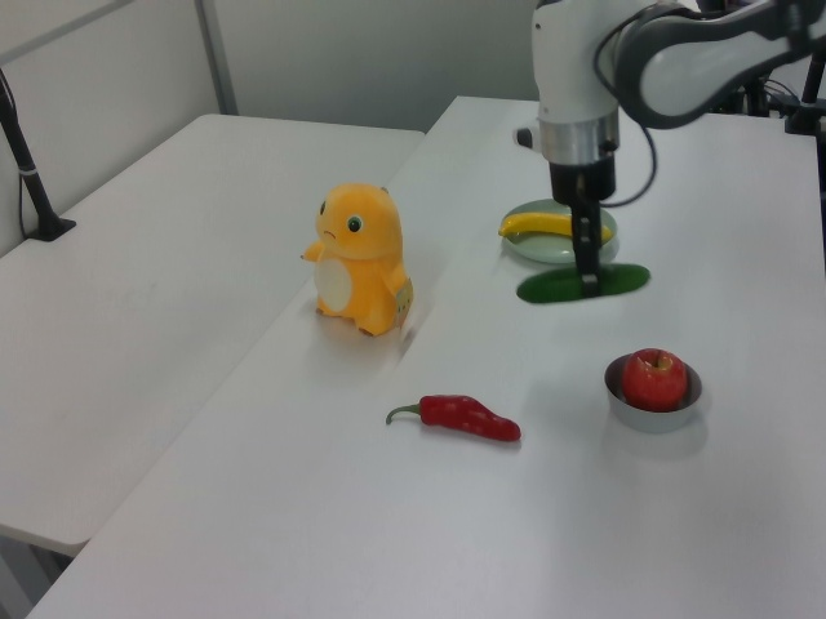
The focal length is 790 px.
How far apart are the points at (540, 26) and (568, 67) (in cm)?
5.2
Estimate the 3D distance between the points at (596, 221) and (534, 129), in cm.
13.2
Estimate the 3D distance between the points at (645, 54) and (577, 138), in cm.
14.2
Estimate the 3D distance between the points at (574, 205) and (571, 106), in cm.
12.0
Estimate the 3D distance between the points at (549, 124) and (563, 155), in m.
0.038
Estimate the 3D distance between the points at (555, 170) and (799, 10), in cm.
29.2
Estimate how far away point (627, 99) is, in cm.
76.5
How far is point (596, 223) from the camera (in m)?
0.938
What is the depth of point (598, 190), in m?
0.903
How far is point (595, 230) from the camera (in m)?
0.940
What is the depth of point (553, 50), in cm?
82.3
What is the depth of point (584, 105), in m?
0.847
